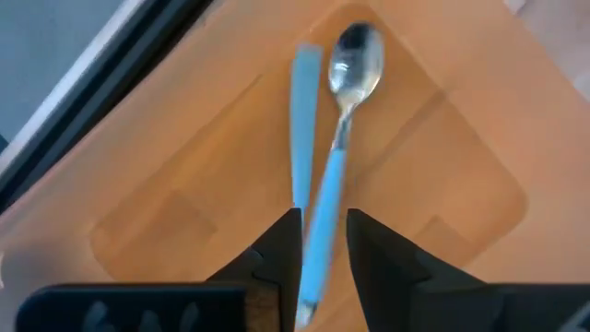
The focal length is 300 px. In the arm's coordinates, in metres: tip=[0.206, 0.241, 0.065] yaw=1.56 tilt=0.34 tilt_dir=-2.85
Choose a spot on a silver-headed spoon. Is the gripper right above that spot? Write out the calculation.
Silver-headed spoon: at (355, 72)
Going straight down, the gripper lands at: (327, 198)
Offset right in the image ≈ 0.015 m
Offset up in the image ≈ 0.070 m
Image right, in the arm's axes = (cos(yaw), sin(yaw)) = (cos(1.56), sin(1.56)) = (0.011, 1.000)
Image up, in the arm's axes = (-sin(yaw), cos(yaw)) = (-1.000, 0.011)
Move = offset right * image right + offset up * image up = 0.015 * (0.011, 1.000) + 0.070 * (-1.000, 0.011) = (-0.070, 0.016) m
Target = tip + move = (0.206, 0.241) + (-0.070, 0.016) = (0.136, 0.257) m
Length of the move = sqrt((-0.070)^2 + 0.016^2) = 0.072 m
Lined up (within 0.02 m)? 0.072 >= 0.02, so no
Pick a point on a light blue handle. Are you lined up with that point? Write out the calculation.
Light blue handle: at (324, 218)
Going straight down, the gripper lands at: (327, 198)
Offset right in the image ≈ -0.002 m
Offset up in the image ≈ -0.011 m
Image right, in the arm's axes = (cos(yaw), sin(yaw)) = (cos(1.56), sin(1.56)) = (0.011, 1.000)
Image up, in the arm's axes = (-sin(yaw), cos(yaw)) = (-1.000, 0.011)
Move = offset right * image right + offset up * image up = -0.002 * (0.011, 1.000) + (-0.011) * (-1.000, 0.011) = (0.011, -0.002) m
Target = tip + move = (0.206, 0.241) + (0.011, -0.002) = (0.217, 0.239) m
Length of the move = sqrt(0.011^2 + (-0.002)^2) = 0.011 m
Lined up (within 0.02 m)? 0.011 < 0.02, so yes
